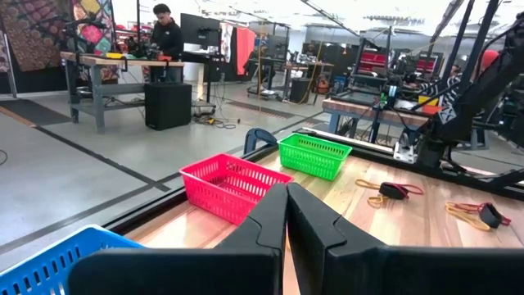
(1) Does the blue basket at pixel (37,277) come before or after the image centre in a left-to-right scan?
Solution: Before
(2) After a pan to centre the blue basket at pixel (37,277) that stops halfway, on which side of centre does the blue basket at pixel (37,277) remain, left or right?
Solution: Left
